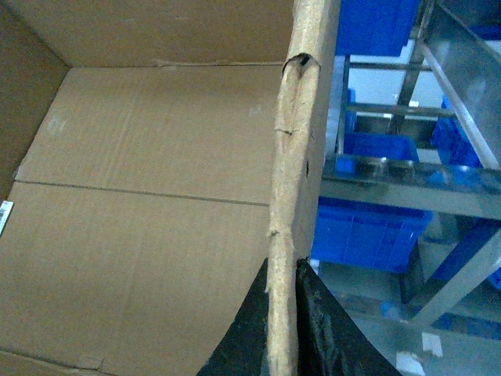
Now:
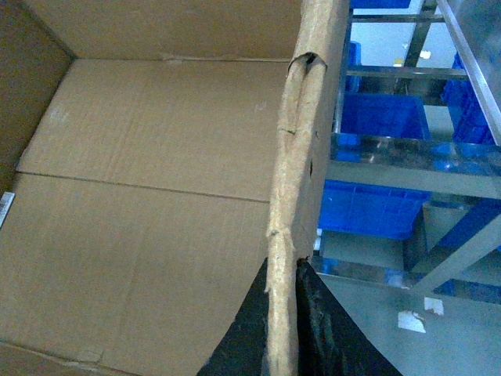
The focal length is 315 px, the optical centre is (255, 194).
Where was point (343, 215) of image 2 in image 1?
[340, 246]
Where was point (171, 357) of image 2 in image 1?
[178, 358]
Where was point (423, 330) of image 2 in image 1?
[423, 373]
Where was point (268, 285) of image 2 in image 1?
on the gripper
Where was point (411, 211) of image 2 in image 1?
[407, 243]
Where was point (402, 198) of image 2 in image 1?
[399, 229]
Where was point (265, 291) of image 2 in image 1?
on the gripper
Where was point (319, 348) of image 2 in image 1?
on the gripper
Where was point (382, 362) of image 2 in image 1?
on the gripper
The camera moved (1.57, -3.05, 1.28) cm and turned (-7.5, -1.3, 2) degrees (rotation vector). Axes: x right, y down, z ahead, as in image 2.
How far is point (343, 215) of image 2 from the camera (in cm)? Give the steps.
Match in image 1: (340, 246)
Lens distortion: small
Corrected for the turn = (340, 246) rotated by (7.5, 1.3, -2) degrees = (348, 201)
Parallax in y = 201 - 215 = -14 px
Pixels from centre = 201 - 194 = 7 px
Depth = (focal length * move down - pixels from centre * move ahead) / parallax = (315 * (-3.05) - 7 * 1.28) / (-14) = (-960.75 - 8.96) / (-14) = -969.71 / (-14) = 69.3 cm
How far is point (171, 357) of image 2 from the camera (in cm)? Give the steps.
Match in image 1: (178, 358)
Lens distortion: small
Corrected for the turn = (178, 358) rotated by (7.5, 1.3, -2) degrees = (194, 310)
Parallax in y = 310 - 357 = -47 px
Pixels from centre = 310 - 194 = 116 px
Depth = (focal length * move down - pixels from centre * move ahead) / parallax = (315 * (-3.05) - 116 * 1.28) / (-47) = (-960.75 - 148.48) / (-47) = -1109.23 / (-47) = 23.6 cm
